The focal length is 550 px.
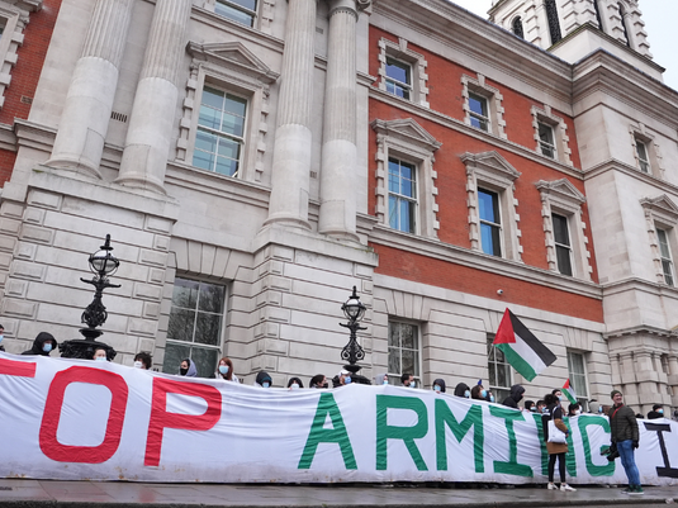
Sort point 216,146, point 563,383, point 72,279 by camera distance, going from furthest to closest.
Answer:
point 563,383, point 216,146, point 72,279

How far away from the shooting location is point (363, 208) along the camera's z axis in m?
15.9

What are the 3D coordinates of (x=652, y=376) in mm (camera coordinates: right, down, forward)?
(10158, 4011, 18174)

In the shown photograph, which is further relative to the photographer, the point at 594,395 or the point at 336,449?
the point at 594,395

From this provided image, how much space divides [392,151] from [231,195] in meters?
6.16

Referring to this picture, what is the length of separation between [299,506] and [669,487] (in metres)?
10.2

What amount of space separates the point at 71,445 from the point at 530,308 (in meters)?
15.2

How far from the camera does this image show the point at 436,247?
16.9m

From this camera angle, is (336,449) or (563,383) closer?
(336,449)

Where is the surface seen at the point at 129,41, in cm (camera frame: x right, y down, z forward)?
(-531, -539, 1374)

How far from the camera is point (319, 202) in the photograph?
48.9ft

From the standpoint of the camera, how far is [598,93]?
23154mm

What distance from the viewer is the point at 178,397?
752cm

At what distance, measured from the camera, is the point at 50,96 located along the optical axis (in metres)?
12.4

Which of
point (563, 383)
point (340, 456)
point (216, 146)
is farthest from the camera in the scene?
point (563, 383)

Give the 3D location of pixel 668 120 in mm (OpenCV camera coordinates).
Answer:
(14871, -6013, 25445)

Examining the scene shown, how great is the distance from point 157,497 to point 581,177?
69.4 feet

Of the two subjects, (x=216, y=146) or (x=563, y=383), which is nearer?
(x=216, y=146)

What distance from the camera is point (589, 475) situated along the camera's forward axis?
36.2 ft

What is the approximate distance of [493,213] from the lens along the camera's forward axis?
64.3 feet

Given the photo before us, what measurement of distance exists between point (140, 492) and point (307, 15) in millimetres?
14124

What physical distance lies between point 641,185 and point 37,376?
22.6 meters

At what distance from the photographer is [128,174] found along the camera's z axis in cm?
1200
